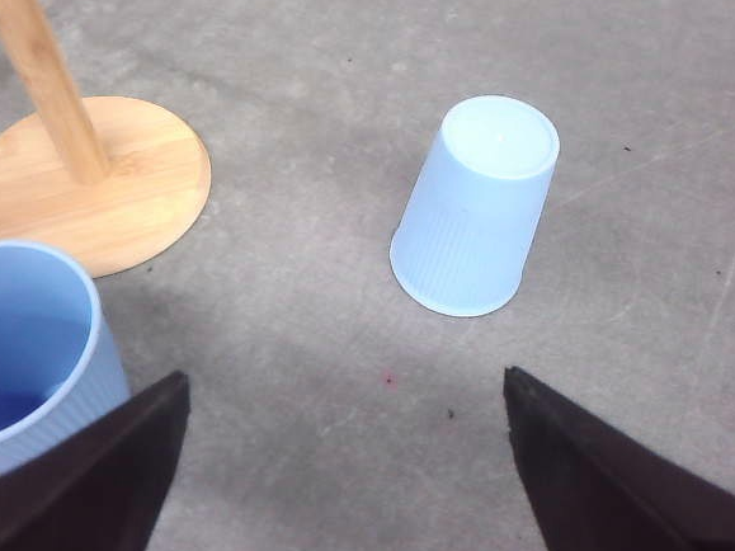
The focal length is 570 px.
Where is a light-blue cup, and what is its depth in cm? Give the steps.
Position in the image: (465, 234)
Endpoints: (439, 311), (510, 97)
Apparent size = √((510 - 439)² + (311 - 97)²) = 225 px
True size ≈ 12.5 cm
Distance = focal length · true size / apparent size = 570 · 12.5 / 225 = 31.7 cm
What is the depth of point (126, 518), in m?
0.10
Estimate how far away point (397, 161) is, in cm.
40.9
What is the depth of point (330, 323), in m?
0.34
